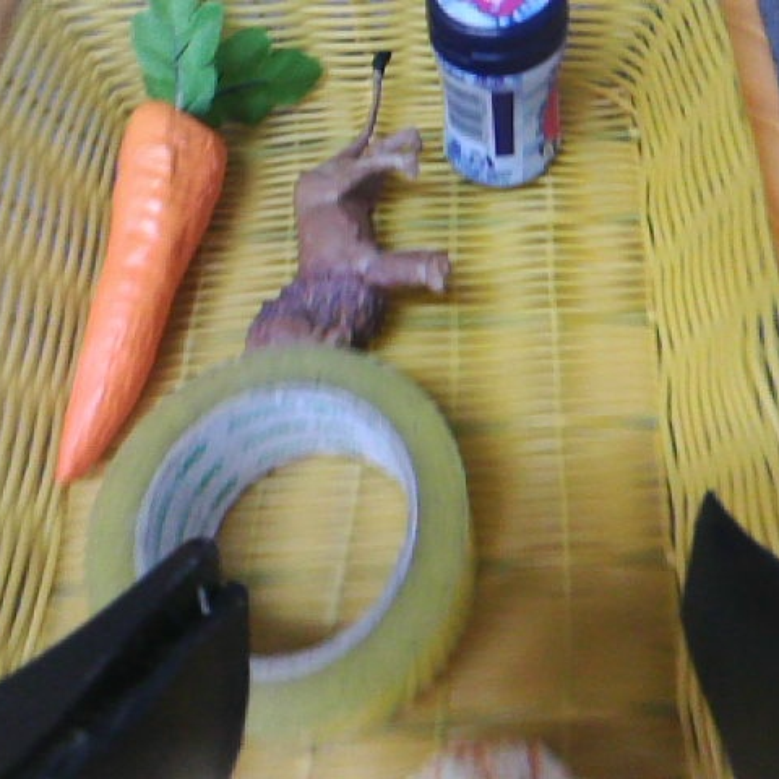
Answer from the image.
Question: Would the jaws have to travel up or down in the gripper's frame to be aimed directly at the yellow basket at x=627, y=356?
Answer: down

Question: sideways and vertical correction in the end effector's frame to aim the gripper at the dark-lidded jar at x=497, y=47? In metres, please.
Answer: right: 0.016 m; up: 0.079 m

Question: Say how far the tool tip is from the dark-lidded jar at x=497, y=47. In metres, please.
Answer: approx. 0.201 m

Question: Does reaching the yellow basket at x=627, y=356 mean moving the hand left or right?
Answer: right

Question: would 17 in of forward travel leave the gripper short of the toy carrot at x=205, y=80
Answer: no

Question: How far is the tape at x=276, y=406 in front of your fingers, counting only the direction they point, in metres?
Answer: approx. 0.135 m

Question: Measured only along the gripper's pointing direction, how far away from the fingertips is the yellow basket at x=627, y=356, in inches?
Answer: approx. 7.0 in

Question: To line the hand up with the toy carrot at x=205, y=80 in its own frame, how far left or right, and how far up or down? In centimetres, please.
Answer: left: 9.3 cm; up: 6.8 cm

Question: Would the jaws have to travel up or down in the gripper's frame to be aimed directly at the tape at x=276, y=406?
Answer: down

